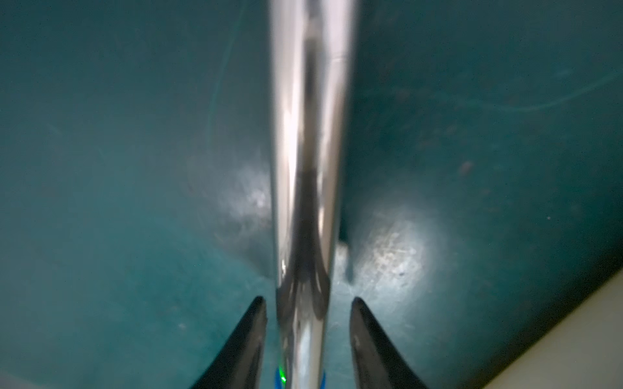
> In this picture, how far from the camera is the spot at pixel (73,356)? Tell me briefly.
From the lens, the spot at pixel (73,356) is about 5.8 inches away.
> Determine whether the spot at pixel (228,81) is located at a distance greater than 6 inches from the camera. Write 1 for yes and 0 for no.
0
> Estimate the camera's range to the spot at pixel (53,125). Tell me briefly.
In this image, the depth of the spot at pixel (53,125) is roughly 3.3 inches.
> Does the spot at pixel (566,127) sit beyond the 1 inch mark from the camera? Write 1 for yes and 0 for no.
1
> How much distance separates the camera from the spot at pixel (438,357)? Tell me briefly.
The spot at pixel (438,357) appears at a camera distance of 4.3 inches.
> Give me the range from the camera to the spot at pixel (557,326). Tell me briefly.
The camera is separated from the spot at pixel (557,326) by 3.6 inches.
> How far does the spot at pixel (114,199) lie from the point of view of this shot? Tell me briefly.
Seen from the camera, the spot at pixel (114,199) lies at a depth of 3.7 inches.
